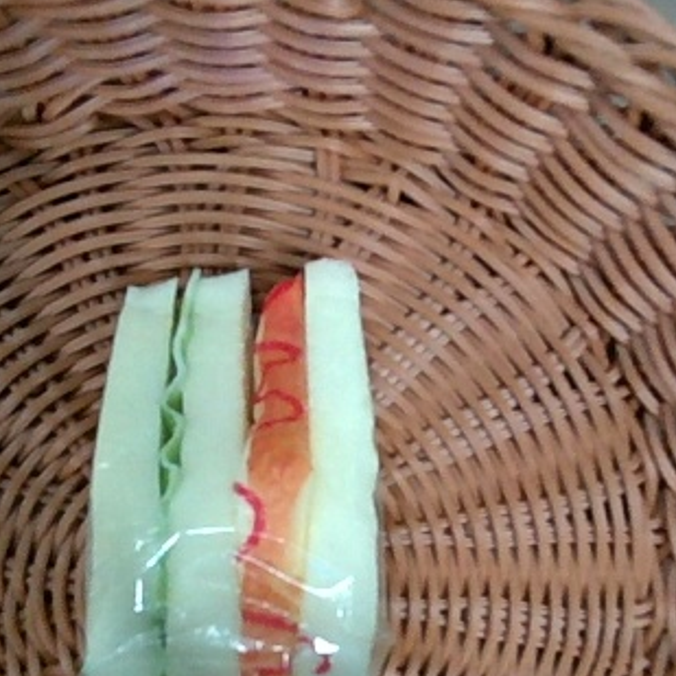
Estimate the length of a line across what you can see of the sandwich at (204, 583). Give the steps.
True size ≈ 4.7 cm
Opposite edges: (86, 575), (382, 596)
Size in the image = √((382 - 86)² + (596 - 575)²) = 297 px
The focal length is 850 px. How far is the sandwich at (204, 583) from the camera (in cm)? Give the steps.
Depth = focal length · true size / size in the image = 850 · 4.7 / 297 = 13.5 cm
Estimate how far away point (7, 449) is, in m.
0.200
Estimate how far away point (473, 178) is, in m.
0.188
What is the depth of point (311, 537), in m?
0.135
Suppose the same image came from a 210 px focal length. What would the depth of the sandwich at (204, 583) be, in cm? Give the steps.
Depth = focal length · true size / size in the image = 210 · 4.7 / 297 = 3.3 cm
